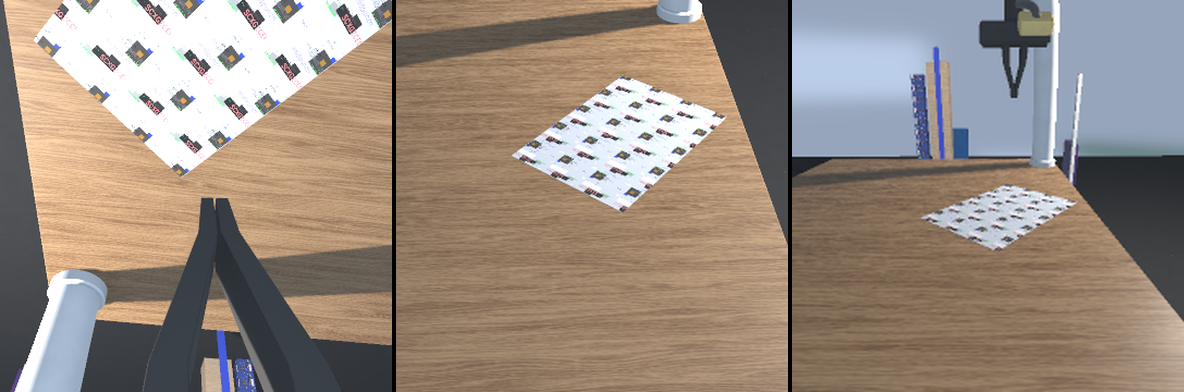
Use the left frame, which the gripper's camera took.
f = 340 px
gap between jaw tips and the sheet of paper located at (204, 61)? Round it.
roughly 24cm
